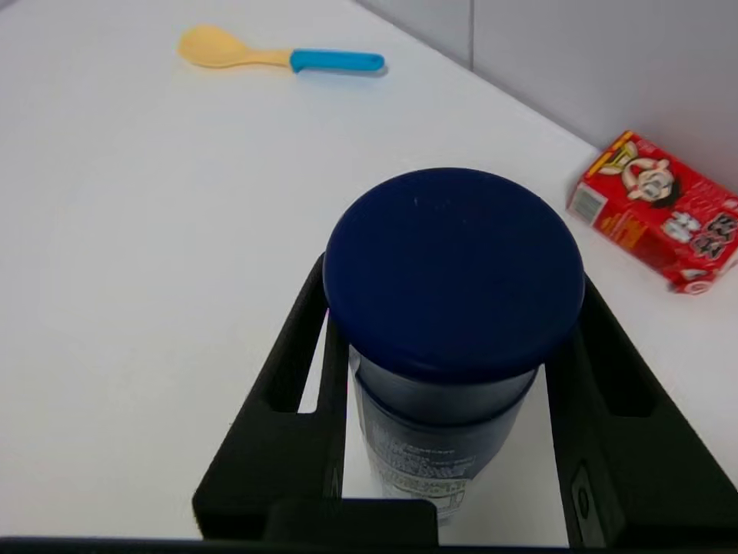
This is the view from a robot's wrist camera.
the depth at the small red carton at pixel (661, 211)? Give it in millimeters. 282
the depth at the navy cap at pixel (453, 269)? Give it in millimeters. 108
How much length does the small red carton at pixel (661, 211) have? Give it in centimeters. 10
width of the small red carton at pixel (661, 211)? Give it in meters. 0.06
